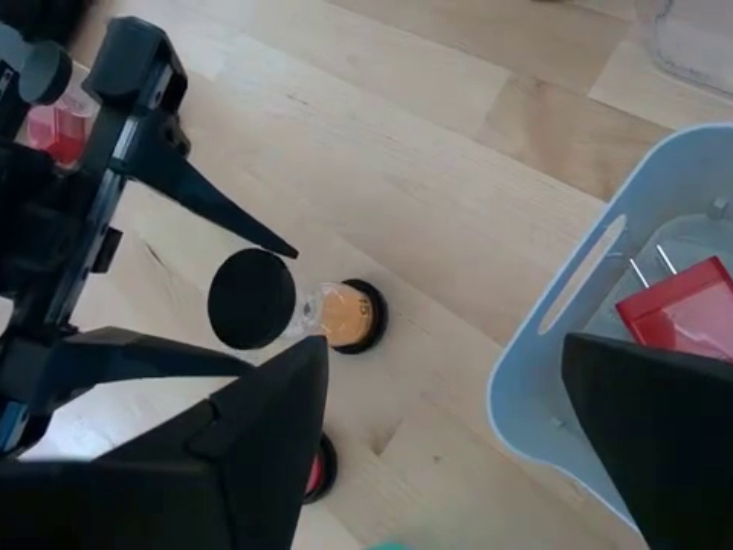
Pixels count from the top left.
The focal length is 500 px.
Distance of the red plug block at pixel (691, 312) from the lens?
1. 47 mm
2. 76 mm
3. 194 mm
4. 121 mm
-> 3
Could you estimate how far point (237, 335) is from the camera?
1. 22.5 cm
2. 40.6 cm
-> 1
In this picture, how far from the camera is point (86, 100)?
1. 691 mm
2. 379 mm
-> 2
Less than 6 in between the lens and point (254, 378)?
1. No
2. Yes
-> 2
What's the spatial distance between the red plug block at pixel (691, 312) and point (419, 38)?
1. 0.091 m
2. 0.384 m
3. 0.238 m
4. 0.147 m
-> 3
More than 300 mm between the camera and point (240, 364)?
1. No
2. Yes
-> 1
